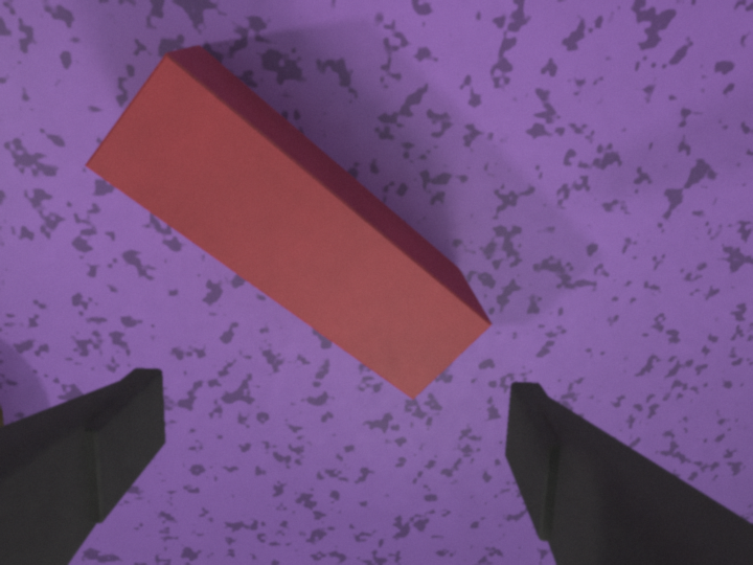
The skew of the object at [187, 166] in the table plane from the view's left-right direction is 42°.
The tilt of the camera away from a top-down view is 25°.
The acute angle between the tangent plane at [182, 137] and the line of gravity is 90°.
